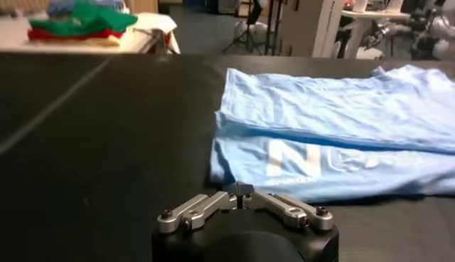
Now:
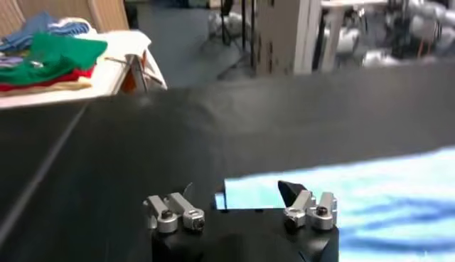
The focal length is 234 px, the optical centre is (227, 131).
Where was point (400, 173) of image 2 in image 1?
[377, 127]
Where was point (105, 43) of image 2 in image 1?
[136, 17]
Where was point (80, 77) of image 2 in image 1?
[110, 36]
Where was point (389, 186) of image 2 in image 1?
[364, 133]
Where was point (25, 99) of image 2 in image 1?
[61, 48]
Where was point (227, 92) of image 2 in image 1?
[236, 61]
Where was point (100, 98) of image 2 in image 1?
[125, 54]
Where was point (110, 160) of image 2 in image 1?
[126, 92]
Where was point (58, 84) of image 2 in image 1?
[91, 40]
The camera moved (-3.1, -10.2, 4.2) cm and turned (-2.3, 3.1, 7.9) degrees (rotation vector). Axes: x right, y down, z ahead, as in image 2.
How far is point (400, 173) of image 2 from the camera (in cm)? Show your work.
In image 1: (377, 127)
Lens distortion: small
Without the rotation = (377, 127) rotated by (2.3, -3.1, -7.9) degrees = (358, 99)
Disparity in y = 99 - 173 = -74 px
Pixels from centre = 99 - 131 = -32 px
Depth = (focal length × move down - pixels from centre × move ahead) / disparity = (234 × (-10.2) - (-32) × 4.2) / (-74) = (-2386.8 - (-134.4)) / (-74) = -2252.4 / (-74) = 30.4 cm
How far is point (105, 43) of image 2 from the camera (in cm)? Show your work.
In image 1: (136, 17)
Lens distortion: small
Without the rotation = (136, 17) rotated by (2.3, -3.1, -7.9) degrees = (103, 17)
Disparity in y = 17 - 43 = -26 px
Pixels from centre = 17 - 131 = -114 px
Depth = (focal length × move down - pixels from centre × move ahead) / disparity = (234 × (-10.2) - (-114) × 4.2) / (-26) = (-2386.8 - (-478.8)) / (-26) = -1908 / (-26) = 73.4 cm
